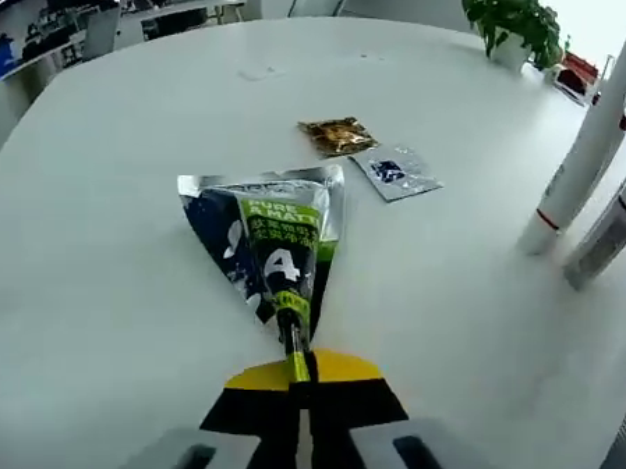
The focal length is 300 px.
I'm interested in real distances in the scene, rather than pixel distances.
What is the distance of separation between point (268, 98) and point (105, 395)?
339 mm

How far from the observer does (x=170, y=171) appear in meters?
0.228

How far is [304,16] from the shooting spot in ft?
3.202

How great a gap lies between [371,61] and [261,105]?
0.932 ft

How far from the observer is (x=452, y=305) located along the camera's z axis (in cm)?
16.3

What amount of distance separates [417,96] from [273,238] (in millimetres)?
351

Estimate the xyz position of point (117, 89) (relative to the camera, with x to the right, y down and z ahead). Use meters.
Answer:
(-0.325, -0.240, 0.370)

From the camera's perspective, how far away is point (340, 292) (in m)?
0.167

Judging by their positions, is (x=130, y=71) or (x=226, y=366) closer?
(x=226, y=366)

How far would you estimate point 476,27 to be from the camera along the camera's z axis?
71.4 centimetres

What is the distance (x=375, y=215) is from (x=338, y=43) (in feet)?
1.755

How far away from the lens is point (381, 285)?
0.171 m

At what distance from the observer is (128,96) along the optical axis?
0.343m

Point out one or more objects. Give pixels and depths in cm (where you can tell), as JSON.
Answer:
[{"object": "white table", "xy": [94, 248], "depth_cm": 17.0}, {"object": "gold sachet", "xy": [335, 135], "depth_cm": 27.2}, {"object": "potted plant", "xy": [516, 17]}]

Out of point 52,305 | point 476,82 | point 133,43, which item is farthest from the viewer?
point 133,43

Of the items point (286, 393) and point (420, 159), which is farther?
point (420, 159)

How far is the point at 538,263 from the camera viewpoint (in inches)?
7.32

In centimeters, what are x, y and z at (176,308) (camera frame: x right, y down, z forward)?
(-7.7, 4.3, 15.1)
